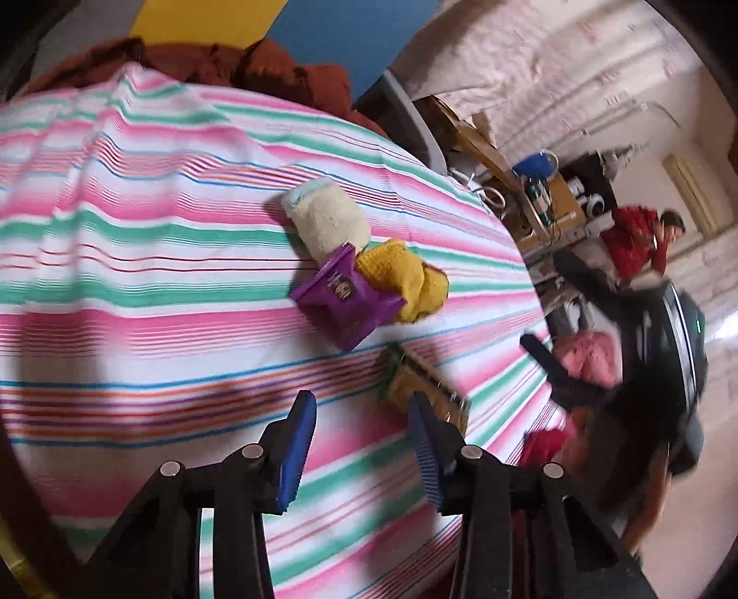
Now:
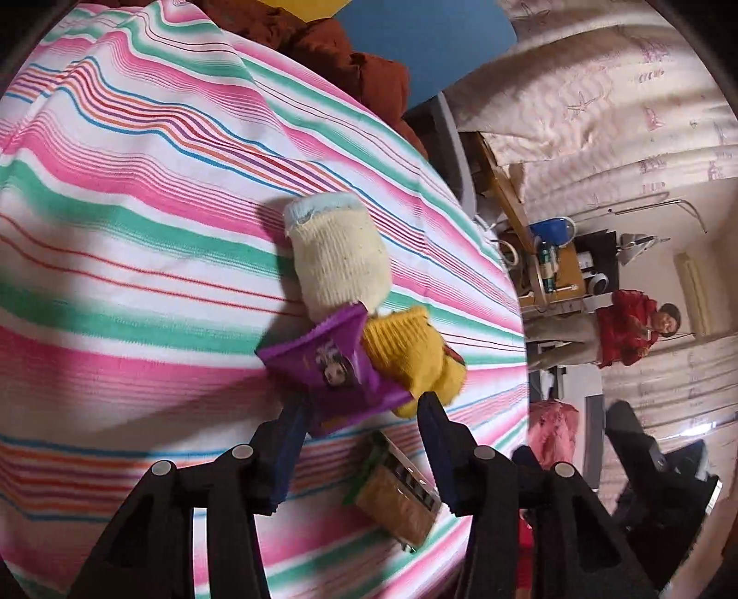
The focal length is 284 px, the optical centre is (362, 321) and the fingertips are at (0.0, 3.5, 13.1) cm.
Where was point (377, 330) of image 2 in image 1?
[366, 259]
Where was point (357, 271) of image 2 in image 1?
[341, 224]
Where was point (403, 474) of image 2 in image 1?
[424, 372]
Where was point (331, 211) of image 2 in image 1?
[314, 191]
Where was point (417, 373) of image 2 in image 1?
[404, 282]
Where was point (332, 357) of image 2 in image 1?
[338, 279]
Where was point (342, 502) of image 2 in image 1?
[378, 398]
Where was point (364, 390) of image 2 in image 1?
[368, 300]
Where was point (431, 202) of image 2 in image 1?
[397, 168]
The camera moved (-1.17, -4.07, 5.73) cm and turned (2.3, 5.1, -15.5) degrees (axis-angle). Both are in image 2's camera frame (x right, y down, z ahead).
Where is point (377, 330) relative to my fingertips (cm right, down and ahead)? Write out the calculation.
In image 1: (366, 259)
Lens distortion: small
Corrected for the turn = (366, 259) rotated by (-2.3, -5.1, 15.5) degrees = (356, 271)
Parallax in y = 271 - 330 = -59 px
Pixels from centre = 271 - 321 = -50 px
Depth = (focal length * move down - pixels from centre * move ahead) / parallax = (284 * (-4.07) - (-50) * 5.73) / (-59) = (-1155.88 - (-286.5)) / (-59) = -869.38 / (-59) = 14.7 cm
Right of the camera = (x - centre x) * depth / focal length = (377 - 362) * 14.7 / 284 = 0.8 cm
Down from the camera = (y - centre y) * depth / focal length = (330 - 321) * 14.7 / 284 = 0.5 cm
Offset = (right, down, depth) - fingertips = (0.8, 0.5, 14.7) - (0.0, 3.5, 13.1) = (0.8, -3.0, 1.6) cm
Between the fingers? no
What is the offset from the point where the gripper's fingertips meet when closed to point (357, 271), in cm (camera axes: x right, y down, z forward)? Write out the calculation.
In image 1: (341, 224)
Lens distortion: too large to triangulate
Estimated depth ~ 14.2 cm
Right of the camera = (x - centre x) * depth / focal length = (357 - 362) * 14.2 / 284 = -0.2 cm
Down from the camera = (y - centre y) * depth / focal length = (271 - 321) * 14.2 / 284 = -2.5 cm
Offset = (right, down, depth) - fingertips = (-0.2, -2.5, 14.2) - (0.0, 3.5, 13.1) = (-0.2, -6.0, 1.1) cm
Between the fingers? no
